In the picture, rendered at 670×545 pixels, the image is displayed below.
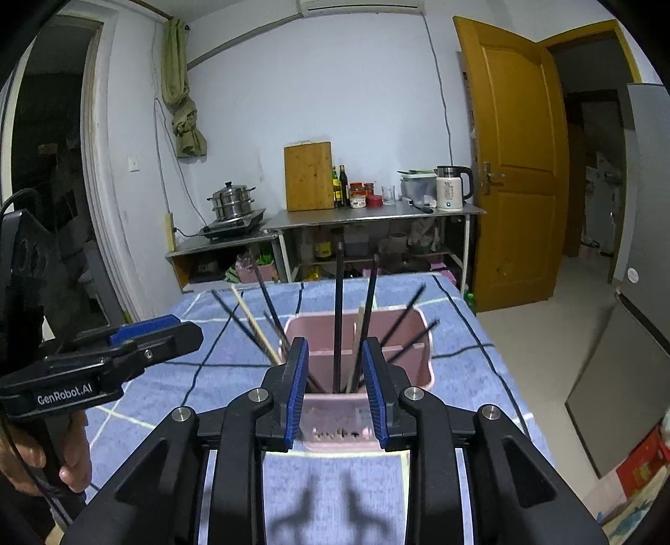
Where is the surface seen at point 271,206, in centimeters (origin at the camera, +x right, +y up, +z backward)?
(-41.4, 51.4, -167.3)

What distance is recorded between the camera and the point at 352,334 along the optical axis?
0.29 m

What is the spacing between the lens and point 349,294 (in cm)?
59.4

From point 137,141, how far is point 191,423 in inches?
64.05

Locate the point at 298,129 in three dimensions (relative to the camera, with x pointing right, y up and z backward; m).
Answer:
(-0.219, 0.982, -1.449)

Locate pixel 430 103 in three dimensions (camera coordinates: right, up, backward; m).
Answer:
(0.643, 1.170, -1.306)

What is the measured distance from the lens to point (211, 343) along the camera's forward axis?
0.48m

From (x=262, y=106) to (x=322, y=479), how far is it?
1.85m

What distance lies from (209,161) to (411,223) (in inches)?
57.16

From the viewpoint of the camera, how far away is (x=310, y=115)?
1403 mm

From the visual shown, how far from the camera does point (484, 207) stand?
124.4 centimetres

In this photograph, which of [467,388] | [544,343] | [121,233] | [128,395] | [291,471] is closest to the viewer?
[291,471]

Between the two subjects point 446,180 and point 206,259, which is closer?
point 446,180

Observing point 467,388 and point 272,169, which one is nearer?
point 467,388

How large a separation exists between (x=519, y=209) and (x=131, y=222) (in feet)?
7.29

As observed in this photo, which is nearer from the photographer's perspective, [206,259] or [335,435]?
[335,435]

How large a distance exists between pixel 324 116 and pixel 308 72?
357mm

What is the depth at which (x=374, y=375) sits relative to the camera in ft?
0.30

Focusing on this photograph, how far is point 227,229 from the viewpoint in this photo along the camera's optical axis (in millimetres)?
1297

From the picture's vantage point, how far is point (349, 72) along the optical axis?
1.25 metres

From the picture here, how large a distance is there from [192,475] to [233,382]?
1.204 feet

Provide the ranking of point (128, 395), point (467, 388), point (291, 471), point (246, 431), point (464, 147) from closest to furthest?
1. point (246, 431)
2. point (291, 471)
3. point (467, 388)
4. point (128, 395)
5. point (464, 147)

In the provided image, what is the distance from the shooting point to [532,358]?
1.09m
